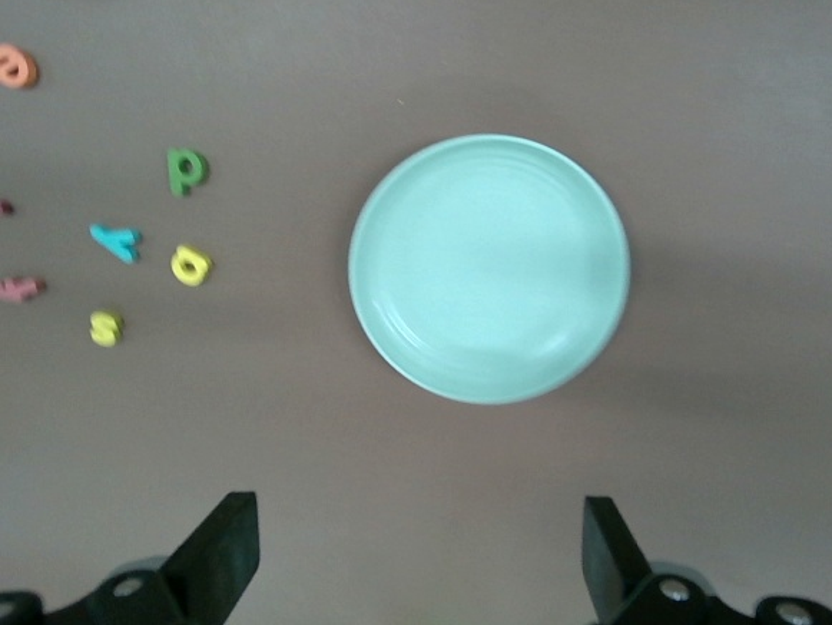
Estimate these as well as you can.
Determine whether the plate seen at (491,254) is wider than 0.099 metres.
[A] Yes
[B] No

[A] Yes

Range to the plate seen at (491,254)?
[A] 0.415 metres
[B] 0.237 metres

[A] 0.415 metres

